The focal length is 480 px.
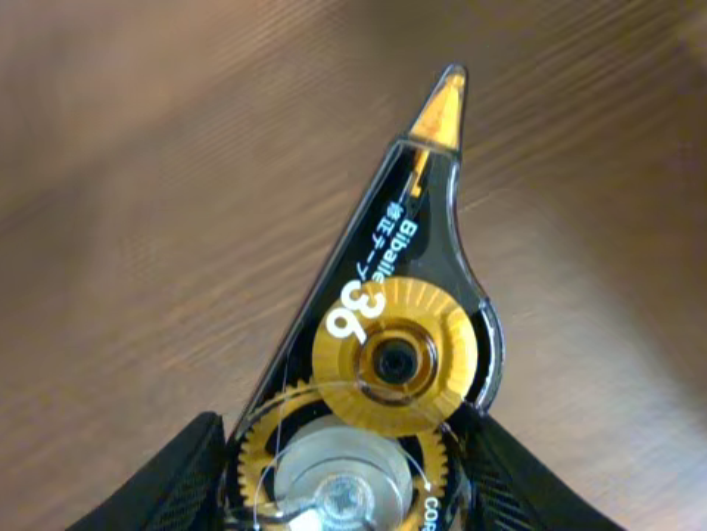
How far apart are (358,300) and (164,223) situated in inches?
5.99

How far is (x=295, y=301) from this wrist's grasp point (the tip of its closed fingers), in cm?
12.2

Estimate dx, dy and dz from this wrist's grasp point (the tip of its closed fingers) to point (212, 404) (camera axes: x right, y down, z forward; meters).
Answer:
(-0.063, 0.030, 0.125)

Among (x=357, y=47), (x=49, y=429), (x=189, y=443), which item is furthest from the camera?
(x=49, y=429)

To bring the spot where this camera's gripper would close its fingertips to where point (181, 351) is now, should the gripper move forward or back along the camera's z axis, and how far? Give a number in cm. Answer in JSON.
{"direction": "forward", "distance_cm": 12.1}

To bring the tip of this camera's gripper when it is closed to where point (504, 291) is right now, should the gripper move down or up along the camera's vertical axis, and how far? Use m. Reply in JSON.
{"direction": "up", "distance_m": 0.022}

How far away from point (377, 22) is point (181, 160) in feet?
0.33

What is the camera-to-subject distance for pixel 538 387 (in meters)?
0.22

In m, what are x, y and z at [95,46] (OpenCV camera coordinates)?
(-0.109, -0.092, 0.199)

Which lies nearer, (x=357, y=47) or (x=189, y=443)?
(x=189, y=443)

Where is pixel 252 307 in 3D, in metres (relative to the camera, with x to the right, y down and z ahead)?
(-0.045, 0.019, 0.214)

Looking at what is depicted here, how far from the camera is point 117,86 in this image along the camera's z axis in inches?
7.93

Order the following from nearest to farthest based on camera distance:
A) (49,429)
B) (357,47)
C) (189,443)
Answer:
(189,443) → (357,47) → (49,429)

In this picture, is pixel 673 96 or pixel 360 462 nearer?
pixel 360 462

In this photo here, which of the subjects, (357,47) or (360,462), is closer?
(360,462)

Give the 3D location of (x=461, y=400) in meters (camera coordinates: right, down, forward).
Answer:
(0.019, 0.023, 0.082)

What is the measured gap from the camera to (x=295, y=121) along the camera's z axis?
204 mm

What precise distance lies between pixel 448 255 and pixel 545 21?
16.3 centimetres

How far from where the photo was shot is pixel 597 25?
20.0cm

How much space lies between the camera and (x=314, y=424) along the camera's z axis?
8.1cm

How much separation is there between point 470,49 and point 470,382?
0.540 feet

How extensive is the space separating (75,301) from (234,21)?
5.56 inches

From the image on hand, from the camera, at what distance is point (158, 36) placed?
19.9 cm

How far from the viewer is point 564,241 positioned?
0.693ft

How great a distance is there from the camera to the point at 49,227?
20.9cm

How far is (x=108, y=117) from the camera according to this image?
203 mm

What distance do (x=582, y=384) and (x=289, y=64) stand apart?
19.3cm
